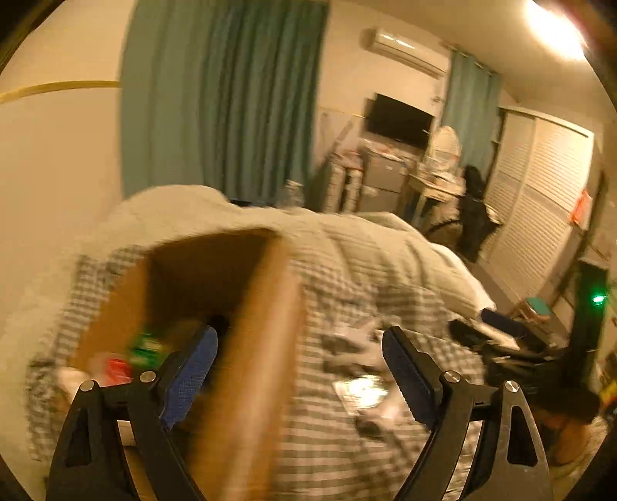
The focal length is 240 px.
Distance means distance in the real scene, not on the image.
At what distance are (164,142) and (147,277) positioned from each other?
1.14m

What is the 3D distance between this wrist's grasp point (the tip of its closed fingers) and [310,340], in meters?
0.24

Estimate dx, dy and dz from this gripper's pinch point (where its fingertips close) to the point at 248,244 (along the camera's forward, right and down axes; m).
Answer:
(0.131, -0.059, -0.055)

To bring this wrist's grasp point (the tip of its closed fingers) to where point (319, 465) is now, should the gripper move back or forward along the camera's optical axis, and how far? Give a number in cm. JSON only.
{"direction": "forward", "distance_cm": 6.3}

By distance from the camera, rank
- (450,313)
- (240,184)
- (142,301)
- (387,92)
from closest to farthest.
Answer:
(142,301) → (450,313) → (387,92) → (240,184)

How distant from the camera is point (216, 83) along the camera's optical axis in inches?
61.65

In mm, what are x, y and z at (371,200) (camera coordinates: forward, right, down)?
(2063, 653, -569)

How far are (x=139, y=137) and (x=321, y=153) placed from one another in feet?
5.81

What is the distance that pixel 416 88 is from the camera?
1.72 metres

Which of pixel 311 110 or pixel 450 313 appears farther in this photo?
pixel 311 110

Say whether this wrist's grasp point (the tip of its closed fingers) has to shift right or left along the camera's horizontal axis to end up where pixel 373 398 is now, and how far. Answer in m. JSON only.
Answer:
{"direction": "right", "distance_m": 0.107}

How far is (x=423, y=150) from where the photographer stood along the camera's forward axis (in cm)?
210.0

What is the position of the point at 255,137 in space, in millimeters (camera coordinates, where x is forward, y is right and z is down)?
(2102, -455, -1258)

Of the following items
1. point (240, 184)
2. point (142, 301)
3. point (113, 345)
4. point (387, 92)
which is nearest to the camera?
point (113, 345)

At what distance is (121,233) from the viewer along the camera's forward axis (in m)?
0.51

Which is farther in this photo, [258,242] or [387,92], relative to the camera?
[387,92]

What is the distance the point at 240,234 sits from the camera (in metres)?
0.26

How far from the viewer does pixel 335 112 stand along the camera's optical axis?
1932mm

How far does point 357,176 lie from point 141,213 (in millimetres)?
1692

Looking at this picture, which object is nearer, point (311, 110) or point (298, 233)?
point (298, 233)

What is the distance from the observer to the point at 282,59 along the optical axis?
160.4cm

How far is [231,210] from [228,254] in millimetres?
481

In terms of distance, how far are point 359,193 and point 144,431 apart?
215.4 centimetres

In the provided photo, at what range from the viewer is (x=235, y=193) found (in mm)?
2440

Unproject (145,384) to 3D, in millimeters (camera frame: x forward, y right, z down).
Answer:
(61, -54, 42)

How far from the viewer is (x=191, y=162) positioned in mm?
1423

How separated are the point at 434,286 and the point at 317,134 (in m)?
2.06
